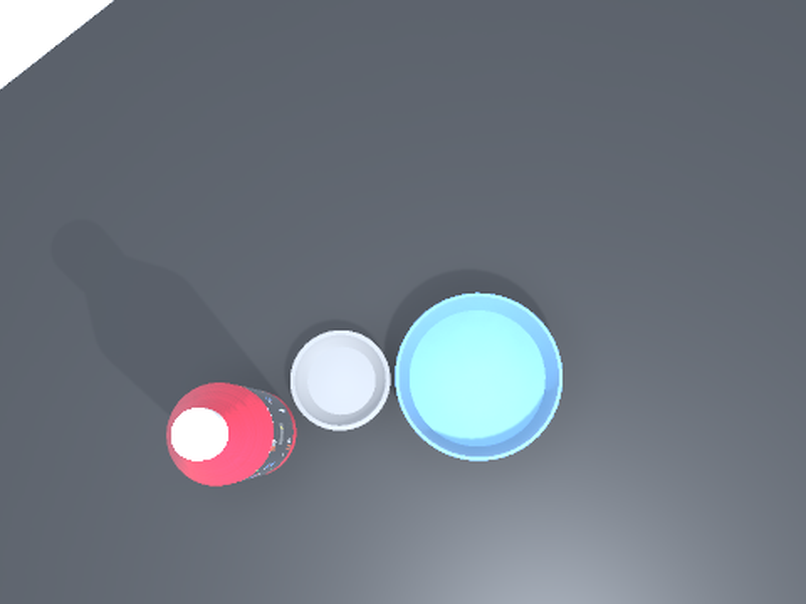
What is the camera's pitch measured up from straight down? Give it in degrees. 8°
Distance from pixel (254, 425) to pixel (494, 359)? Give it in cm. 21 centimeters
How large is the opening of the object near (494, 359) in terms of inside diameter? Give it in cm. 12 centimeters
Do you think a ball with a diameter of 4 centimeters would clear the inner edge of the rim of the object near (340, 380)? yes
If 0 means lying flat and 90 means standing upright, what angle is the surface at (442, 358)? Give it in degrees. 0°
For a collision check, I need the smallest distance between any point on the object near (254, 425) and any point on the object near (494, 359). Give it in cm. 8 centimeters
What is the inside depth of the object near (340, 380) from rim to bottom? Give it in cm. 1 centimeter
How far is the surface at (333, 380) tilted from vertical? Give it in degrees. 90°
